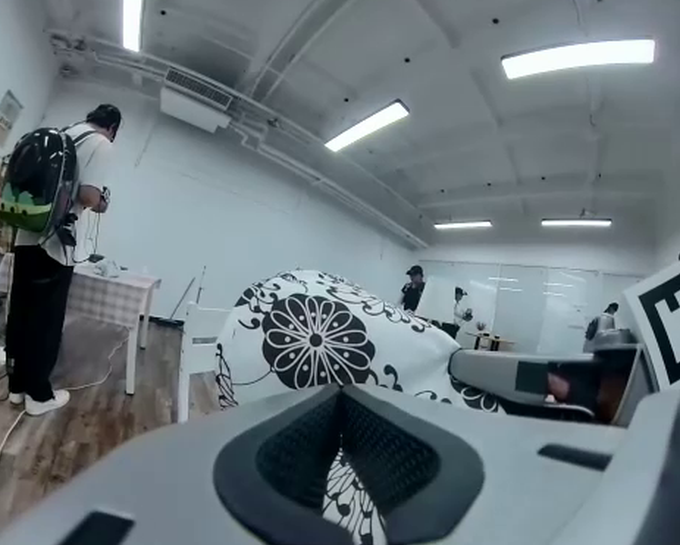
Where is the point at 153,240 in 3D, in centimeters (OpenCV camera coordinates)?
(-249.1, -43.9, 242.5)

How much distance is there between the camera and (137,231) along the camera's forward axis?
7.441 feet

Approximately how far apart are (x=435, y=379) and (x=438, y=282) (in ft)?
2.208

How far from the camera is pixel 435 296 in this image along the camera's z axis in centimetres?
78.7

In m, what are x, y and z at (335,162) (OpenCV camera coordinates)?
(-0.086, -2.133, 4.009)

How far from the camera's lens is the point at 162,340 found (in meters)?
2.059

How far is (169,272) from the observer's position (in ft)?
8.557

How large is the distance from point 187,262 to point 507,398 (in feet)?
11.436

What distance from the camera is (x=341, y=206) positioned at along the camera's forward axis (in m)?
4.440

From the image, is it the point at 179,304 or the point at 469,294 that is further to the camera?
the point at 469,294

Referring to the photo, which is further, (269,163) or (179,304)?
(269,163)

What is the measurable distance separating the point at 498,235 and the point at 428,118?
333.8 cm

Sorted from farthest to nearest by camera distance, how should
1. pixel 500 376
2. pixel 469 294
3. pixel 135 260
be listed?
pixel 469 294 → pixel 135 260 → pixel 500 376

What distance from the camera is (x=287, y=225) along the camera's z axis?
370.9 centimetres

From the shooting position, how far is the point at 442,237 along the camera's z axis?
553.2 cm

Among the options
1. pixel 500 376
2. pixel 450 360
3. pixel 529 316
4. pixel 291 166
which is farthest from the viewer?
pixel 529 316

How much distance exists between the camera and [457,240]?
521.6 cm

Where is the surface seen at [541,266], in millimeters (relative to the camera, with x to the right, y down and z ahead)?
(4224, -136, 3680)

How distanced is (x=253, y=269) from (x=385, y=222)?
9.537 ft

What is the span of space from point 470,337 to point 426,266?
2185 millimetres

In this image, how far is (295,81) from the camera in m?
2.389

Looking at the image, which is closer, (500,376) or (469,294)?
(500,376)

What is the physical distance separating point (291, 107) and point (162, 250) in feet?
9.278
